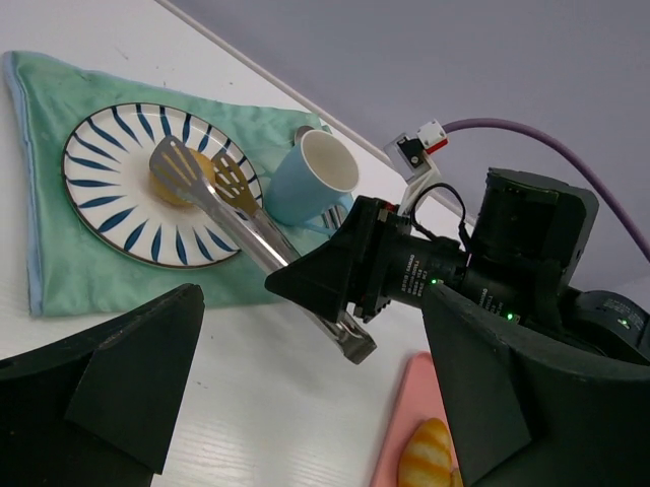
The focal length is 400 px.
Camera-wise, the cup or the surface at <323, 306>, which is closer?

the surface at <323, 306>

Point to the cloth, then give the depth in centimetres.

<46, 111>, 37cm

Give the pixel coordinates of a plate.

<102, 198>

